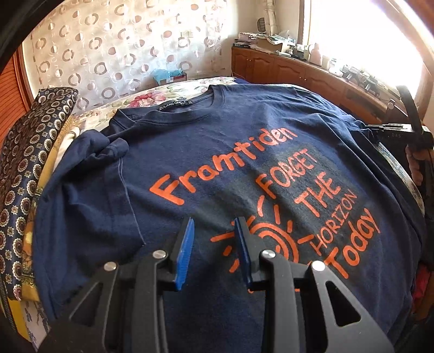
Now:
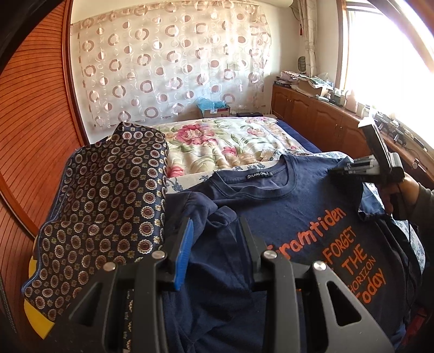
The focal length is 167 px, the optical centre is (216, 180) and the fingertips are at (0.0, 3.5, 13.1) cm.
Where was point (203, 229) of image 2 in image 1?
[79, 160]
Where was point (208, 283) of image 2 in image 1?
[82, 226]
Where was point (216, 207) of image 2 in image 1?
[107, 140]
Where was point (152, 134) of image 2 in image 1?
[62, 91]
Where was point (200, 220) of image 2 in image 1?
[76, 152]
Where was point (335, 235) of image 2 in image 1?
[279, 158]
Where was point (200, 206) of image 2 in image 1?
[81, 138]
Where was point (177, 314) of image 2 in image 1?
[47, 264]
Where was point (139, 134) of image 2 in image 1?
[51, 95]
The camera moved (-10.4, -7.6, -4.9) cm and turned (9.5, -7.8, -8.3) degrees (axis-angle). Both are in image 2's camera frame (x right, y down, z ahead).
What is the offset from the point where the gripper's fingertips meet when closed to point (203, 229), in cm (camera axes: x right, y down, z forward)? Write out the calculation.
Same point in image 1: (79, 160)
Lens distortion: too large to triangulate
Depth: about 19.8 cm
Right of the camera: about -1.6 cm
Down from the camera: about 6.0 cm
From the fingertips = (right, down, depth) - fingertips = (-1.6, 6.0, 19.8) - (0.0, 3.5, 13.1) = (-1.6, 2.5, 6.7) cm
If I closed now, would that point be between the fingertips? no
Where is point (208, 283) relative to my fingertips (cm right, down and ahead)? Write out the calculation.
Same point in image 1: (82, 226)
Lens distortion: too large to triangulate
Depth: about 16.8 cm
Right of the camera: about -0.9 cm
Down from the camera: about 12.0 cm
From the fingertips = (right, down, depth) - fingertips = (-0.9, 12.0, 16.8) - (0.0, 3.5, 13.1) = (-0.9, 8.5, 3.7) cm
If I closed now, would that point be between the fingertips? no
